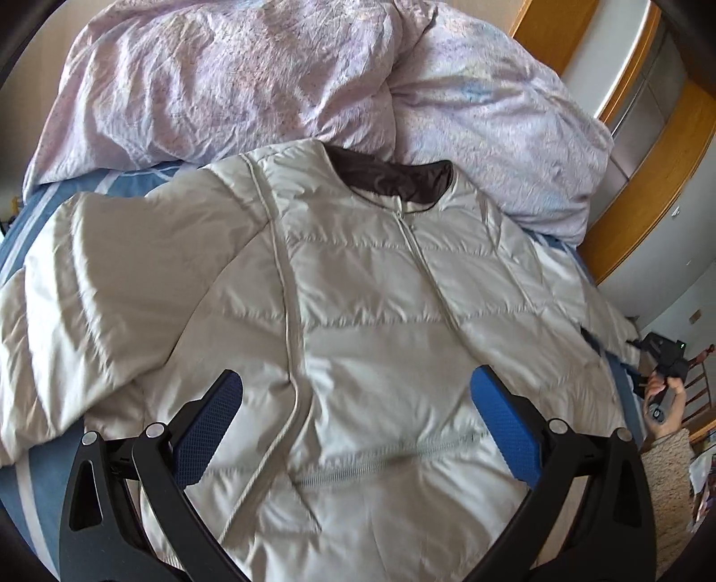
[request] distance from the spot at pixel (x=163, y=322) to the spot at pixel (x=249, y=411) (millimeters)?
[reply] 82
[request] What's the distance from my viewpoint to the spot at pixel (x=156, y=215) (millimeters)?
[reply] 207
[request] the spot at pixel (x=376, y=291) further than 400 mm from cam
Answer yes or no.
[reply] No.
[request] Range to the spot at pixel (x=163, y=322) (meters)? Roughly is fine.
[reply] 0.15
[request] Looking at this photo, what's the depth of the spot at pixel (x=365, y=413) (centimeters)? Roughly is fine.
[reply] 15
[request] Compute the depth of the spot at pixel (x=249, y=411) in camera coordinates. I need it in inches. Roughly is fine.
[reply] 5
